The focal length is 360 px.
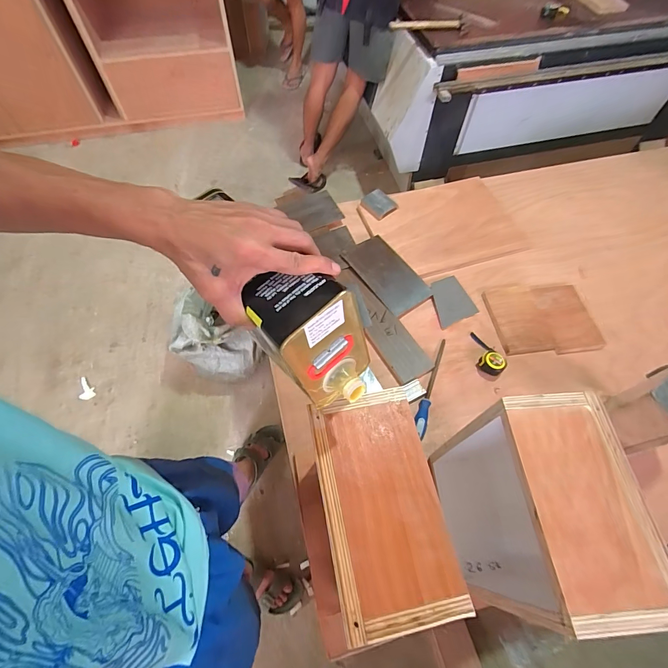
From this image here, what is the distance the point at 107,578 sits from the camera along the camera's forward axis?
0.937ft

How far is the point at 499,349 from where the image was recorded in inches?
39.19

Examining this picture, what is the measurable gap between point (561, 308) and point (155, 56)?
224.4cm

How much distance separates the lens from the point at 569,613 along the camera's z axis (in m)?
0.381

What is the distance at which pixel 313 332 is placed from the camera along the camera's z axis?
0.331 metres

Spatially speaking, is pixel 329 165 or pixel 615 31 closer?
pixel 615 31

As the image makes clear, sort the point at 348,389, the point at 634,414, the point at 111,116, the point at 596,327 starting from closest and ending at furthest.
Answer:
the point at 348,389 < the point at 634,414 < the point at 596,327 < the point at 111,116

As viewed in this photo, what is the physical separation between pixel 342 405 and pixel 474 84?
143.3cm

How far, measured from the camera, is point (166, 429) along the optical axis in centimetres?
131.5

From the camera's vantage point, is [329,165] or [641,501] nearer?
[641,501]

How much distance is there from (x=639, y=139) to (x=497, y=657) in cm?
230.5

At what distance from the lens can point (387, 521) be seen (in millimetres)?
425

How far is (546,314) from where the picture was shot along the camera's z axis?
1.016 metres

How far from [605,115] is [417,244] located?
49.11 inches

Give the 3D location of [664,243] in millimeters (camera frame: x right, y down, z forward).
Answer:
(1062, -293, 1157)

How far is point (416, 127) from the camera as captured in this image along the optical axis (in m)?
1.520

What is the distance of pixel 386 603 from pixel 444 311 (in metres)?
0.800

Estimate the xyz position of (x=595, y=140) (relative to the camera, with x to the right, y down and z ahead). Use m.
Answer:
(1.204, -0.892, 1.656)

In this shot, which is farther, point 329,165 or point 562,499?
point 329,165

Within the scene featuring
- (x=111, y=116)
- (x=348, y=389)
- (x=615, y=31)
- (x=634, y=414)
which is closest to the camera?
(x=348, y=389)

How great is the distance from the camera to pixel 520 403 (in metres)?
0.492

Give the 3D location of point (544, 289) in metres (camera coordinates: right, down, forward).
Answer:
(0.621, -0.130, 1.062)

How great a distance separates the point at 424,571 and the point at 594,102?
194.4cm
